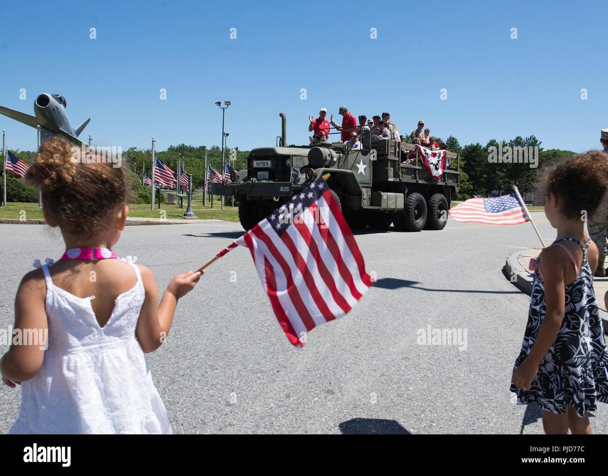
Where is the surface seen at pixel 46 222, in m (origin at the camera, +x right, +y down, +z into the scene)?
(-0.85, -0.05, 1.67)

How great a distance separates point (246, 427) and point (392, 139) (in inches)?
525

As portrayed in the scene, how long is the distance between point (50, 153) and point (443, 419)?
247cm

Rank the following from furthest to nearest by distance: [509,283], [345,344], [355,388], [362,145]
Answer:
[362,145]
[509,283]
[345,344]
[355,388]

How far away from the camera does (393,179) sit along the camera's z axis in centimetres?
1464

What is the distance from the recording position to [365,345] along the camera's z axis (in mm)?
4324

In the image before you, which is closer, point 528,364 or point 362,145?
point 528,364

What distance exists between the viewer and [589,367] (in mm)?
2199

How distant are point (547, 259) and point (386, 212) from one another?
1382cm

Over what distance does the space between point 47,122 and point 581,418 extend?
542 inches

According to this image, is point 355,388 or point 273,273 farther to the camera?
point 355,388

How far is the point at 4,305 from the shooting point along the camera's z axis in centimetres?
514

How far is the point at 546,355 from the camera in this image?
2.17 meters

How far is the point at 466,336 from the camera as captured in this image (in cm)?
467

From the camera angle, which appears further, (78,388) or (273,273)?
(273,273)

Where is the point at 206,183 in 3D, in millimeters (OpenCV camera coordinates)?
(-5775, -3211, 29812)

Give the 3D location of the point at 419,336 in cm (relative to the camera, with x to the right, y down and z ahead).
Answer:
(105, 90, 462)

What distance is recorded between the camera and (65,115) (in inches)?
527

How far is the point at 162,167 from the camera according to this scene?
88.4 ft

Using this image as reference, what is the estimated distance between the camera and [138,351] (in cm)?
176

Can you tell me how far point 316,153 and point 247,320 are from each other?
8400mm

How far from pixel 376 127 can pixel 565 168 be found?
525 inches

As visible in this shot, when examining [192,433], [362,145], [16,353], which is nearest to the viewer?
[16,353]
